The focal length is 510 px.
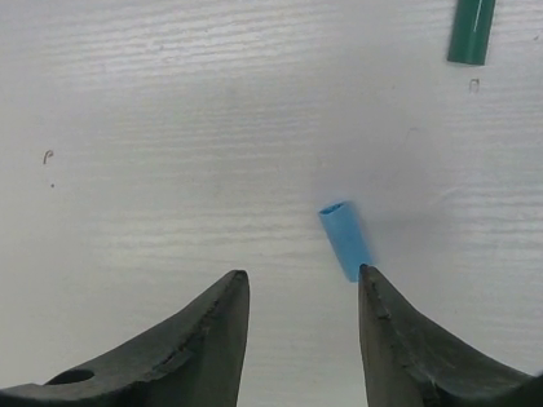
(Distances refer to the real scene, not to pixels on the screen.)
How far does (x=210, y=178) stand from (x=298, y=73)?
56mm

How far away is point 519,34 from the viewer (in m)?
0.171

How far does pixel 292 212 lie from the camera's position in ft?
0.682

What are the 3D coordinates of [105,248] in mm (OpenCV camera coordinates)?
(-73, 20, 233)

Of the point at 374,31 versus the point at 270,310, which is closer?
the point at 374,31

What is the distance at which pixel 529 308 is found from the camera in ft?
0.641

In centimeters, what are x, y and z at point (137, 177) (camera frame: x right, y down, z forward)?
(-5.5, -1.1, 22.0)

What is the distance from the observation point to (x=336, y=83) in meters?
0.190

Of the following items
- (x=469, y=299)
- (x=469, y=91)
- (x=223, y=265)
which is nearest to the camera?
(x=469, y=91)

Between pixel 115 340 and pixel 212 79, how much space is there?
13.1cm

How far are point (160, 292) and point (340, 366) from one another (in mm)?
86

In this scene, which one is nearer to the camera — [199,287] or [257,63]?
[257,63]

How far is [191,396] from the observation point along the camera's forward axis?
84 mm

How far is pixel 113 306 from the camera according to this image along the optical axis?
0.790 feet

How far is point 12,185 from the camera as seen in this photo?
235 millimetres

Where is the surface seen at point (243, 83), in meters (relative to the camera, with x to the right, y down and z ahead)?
(-0.010, -0.046, 0.199)

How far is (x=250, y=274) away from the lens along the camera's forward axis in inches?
8.67

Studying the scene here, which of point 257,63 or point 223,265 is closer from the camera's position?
point 257,63

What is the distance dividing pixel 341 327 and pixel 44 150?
0.485 feet

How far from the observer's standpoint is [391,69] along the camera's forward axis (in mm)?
184

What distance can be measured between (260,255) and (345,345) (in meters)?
0.054

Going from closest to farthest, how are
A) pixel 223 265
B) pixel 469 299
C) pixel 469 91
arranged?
pixel 469 91
pixel 469 299
pixel 223 265
